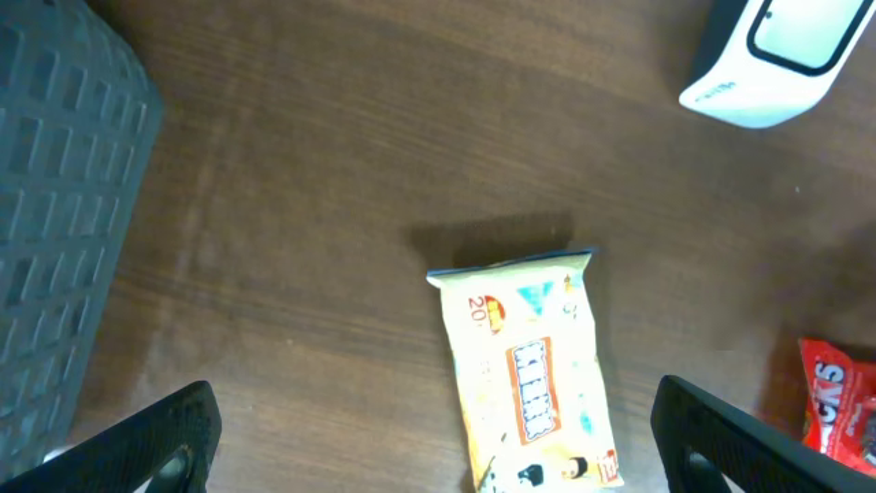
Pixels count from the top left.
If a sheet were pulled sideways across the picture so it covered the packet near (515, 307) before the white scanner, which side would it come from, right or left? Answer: left
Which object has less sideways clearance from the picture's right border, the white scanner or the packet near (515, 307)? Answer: the white scanner
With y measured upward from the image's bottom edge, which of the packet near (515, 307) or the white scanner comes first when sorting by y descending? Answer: the white scanner
